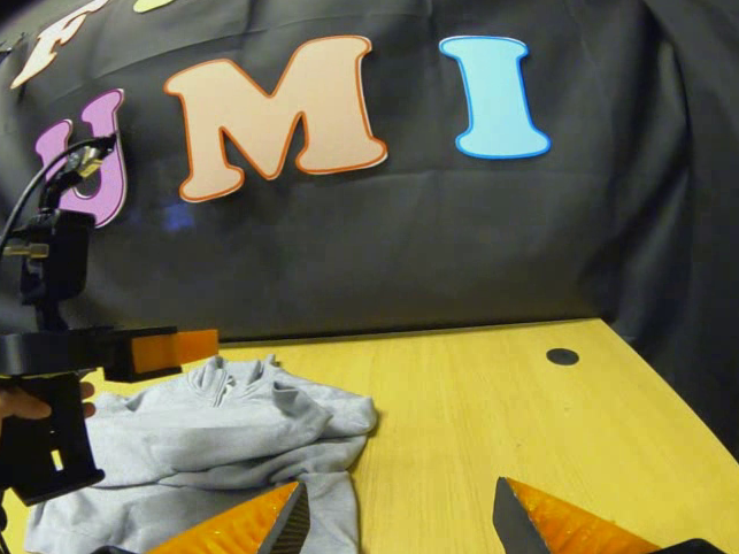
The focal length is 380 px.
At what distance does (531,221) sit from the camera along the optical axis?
2.064ft

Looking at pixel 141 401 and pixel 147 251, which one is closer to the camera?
pixel 141 401

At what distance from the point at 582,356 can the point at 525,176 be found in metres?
0.374

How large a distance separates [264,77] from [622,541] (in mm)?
767

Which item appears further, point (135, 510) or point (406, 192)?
point (406, 192)

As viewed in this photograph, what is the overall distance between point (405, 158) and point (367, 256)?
0.697ft

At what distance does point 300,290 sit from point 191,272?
0.235 metres

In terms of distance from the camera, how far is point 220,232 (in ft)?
2.186

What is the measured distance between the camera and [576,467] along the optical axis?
301 millimetres

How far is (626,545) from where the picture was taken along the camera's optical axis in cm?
6.0

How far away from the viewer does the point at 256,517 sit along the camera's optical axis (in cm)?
9.9

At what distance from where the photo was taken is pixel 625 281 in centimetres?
66.0

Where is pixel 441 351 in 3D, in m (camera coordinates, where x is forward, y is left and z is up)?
(0.618, -0.125, -0.144)

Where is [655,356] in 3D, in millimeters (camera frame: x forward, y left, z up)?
(674, -688, -188)

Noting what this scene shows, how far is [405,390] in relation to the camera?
51.3 centimetres

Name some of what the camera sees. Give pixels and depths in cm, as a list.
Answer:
- yellow wooden table (491, 418): 41.6 cm

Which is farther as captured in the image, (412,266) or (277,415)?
(412,266)

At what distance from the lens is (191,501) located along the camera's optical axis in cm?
30.4
